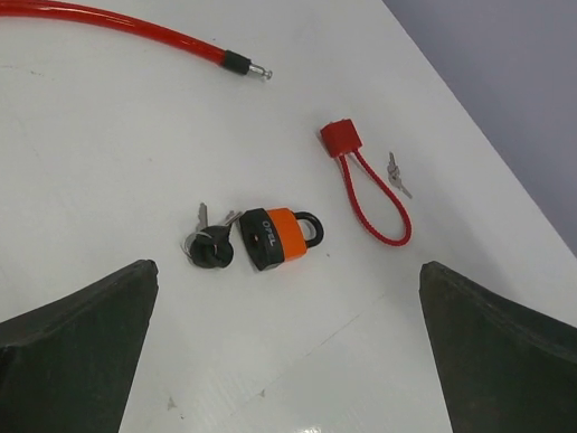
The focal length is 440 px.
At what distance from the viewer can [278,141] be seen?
0.41 metres

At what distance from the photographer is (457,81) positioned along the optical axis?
2.170 feet

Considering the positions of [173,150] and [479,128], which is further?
[479,128]

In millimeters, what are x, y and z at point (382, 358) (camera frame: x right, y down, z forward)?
(77, 116, 352)

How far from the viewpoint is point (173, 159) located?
0.35 meters

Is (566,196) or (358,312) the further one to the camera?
(566,196)

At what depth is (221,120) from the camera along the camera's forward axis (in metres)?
0.39

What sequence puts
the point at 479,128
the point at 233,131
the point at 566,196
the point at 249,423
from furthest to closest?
the point at 479,128 > the point at 566,196 > the point at 233,131 > the point at 249,423

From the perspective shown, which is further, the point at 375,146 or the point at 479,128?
the point at 479,128

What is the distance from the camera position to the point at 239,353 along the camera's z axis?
0.979ft

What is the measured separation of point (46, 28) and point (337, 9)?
0.36 metres

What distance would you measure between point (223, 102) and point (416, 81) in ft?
1.01

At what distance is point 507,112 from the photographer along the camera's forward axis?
0.63m

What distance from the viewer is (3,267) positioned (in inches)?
10.07

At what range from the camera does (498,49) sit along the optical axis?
60.7 centimetres

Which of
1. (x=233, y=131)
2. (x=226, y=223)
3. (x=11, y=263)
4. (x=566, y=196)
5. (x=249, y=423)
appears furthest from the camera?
(x=566, y=196)

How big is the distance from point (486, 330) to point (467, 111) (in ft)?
2.10

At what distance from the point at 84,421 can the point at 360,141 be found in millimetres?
376

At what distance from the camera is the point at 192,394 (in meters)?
0.27

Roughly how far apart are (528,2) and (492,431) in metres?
0.63

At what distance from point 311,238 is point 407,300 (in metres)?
0.11

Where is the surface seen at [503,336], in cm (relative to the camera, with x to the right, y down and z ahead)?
(4.6, 2.5, 9.1)

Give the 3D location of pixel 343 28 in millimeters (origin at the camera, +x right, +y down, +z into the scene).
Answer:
(71, -243, 558)
